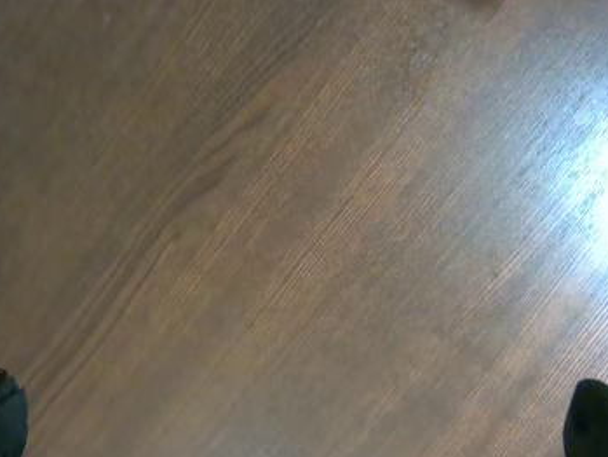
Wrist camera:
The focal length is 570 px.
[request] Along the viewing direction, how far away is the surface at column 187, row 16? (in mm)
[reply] About 342 mm
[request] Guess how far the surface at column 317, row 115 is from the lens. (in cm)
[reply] About 35.3 cm
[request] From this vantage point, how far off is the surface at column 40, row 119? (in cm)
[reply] About 35.4 cm
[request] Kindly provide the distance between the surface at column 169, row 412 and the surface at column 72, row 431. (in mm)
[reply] About 70 mm
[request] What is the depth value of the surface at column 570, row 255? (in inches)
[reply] About 14.5 in
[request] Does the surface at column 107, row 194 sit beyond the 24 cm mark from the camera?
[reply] Yes
